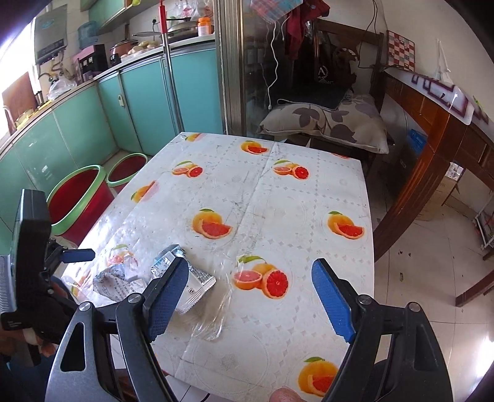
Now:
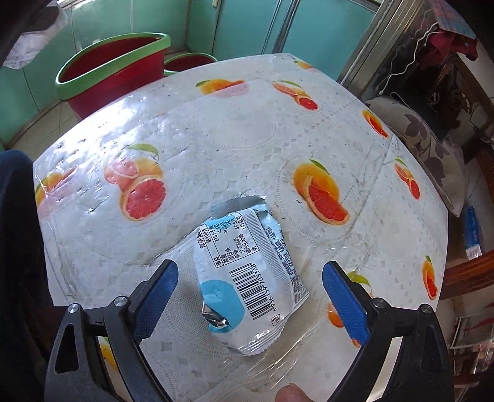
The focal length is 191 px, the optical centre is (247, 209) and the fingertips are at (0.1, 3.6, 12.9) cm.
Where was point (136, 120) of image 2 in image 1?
[110, 234]
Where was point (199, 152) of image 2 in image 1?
[145, 237]
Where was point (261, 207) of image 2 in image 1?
[175, 248]
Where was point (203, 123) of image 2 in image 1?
[142, 221]
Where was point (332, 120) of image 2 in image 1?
[214, 172]
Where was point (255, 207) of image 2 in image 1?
[172, 249]
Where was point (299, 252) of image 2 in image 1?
[204, 260]
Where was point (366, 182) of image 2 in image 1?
[245, 199]
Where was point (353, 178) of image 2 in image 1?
[233, 203]
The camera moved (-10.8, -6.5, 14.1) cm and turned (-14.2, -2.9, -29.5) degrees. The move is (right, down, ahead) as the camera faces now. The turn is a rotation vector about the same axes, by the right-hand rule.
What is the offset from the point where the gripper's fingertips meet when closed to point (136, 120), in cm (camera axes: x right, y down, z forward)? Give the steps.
Match in image 1: (110, 234)
Lens distortion: too large to triangulate
Depth ≈ 17.3 cm
Right of the camera ≈ -12.6 cm
Down from the camera ≈ -10.1 cm
From the fingertips = (right, down, depth) - fingertips = (-12.6, -10.1, 17.3) - (0.1, 3.6, 12.9) = (-12.7, -13.7, 4.4) cm
Would closing now pinch that exact spot? no
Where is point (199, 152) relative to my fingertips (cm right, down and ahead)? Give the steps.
Match in image 1: (145, 237)
Lens distortion: too large to triangulate
Depth ≈ 17.2 cm
Right of the camera ≈ -4.5 cm
Down from the camera ≈ -5.4 cm
From the fingertips = (right, down, depth) - fingertips = (-4.5, -5.4, 17.2) - (0.1, 3.6, 12.9) = (-4.6, -9.0, 4.3) cm
Would closing now pinch that exact spot? no
